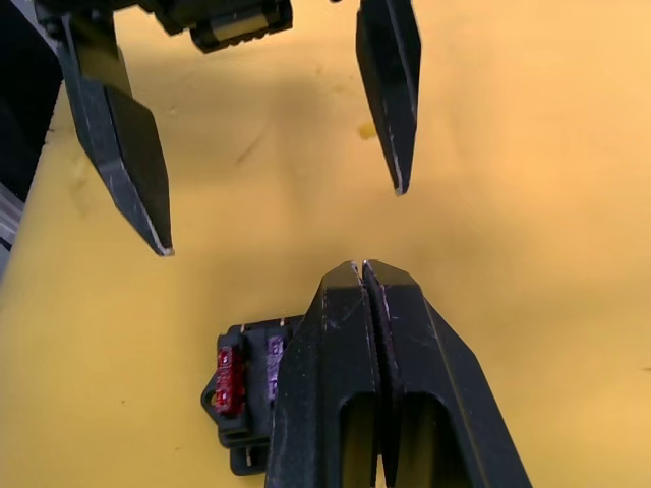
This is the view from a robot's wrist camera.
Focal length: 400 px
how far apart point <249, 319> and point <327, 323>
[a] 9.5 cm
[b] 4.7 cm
a
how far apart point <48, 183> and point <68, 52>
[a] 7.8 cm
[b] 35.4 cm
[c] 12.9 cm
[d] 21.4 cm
c
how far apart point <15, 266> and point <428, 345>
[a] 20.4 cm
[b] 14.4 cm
a
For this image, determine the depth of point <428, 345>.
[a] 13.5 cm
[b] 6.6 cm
b
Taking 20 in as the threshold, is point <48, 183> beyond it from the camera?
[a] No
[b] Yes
a
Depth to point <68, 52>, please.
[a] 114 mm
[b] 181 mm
a
